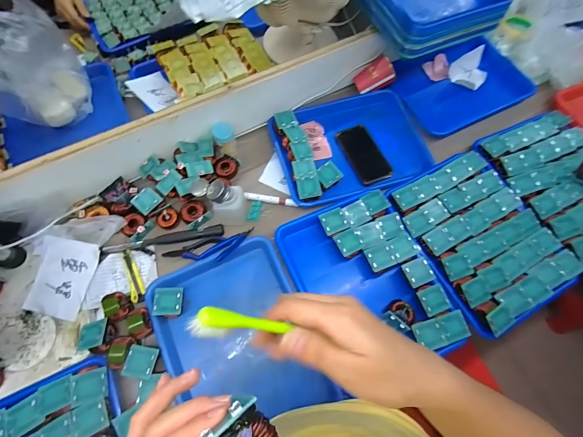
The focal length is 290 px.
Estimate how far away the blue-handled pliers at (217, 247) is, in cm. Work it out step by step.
Edge pixels: (161, 254), (251, 232)
Actual size across the view ≈ 18.0 cm
Apparent size = √((251 − 161)² + (254 − 232)²) = 93 px
Distance from the camera = focal length × actual size / apparent size = 290 × 18.0 / 93 = 56.1 cm
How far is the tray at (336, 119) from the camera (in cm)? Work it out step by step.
Edge pixels: (280, 166), (416, 130)
Actual size across the view ≈ 32.2 cm
Apparent size = √((416 − 280)² + (166 − 130)²) = 141 px
Distance from the camera = focal length × actual size / apparent size = 290 × 32.2 / 141 = 66.2 cm
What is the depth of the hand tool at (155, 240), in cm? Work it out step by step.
Edge pixels: (101, 249), (224, 229)
Actual size across the view ≈ 24.8 cm
Apparent size = √((224 − 101)² + (249 − 229)²) = 125 px
Distance from the camera = focal length × actual size / apparent size = 290 × 24.8 / 125 = 57.5 cm
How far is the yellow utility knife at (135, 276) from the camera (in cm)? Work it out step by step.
Edge pixels: (128, 249), (138, 301)
Actual size across the view ≈ 10.1 cm
Apparent size = √((138 − 128)² + (301 − 249)²) = 53 px
Distance from the camera = focal length × actual size / apparent size = 290 × 10.1 / 53 = 55.3 cm
